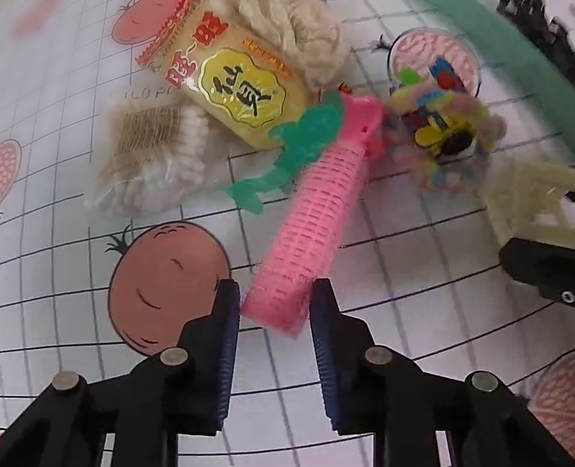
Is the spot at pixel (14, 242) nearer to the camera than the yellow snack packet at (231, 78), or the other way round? the yellow snack packet at (231, 78)
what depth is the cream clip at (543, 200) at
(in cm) 12.9 cm
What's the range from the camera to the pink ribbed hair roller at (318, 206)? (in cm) 13.5 cm
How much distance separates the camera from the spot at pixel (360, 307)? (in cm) 15.3 cm
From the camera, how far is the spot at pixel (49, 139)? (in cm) 20.2 cm
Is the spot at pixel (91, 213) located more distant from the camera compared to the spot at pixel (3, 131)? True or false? false
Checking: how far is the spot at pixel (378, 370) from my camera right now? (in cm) 7.6 cm
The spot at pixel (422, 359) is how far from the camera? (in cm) 14.3 cm
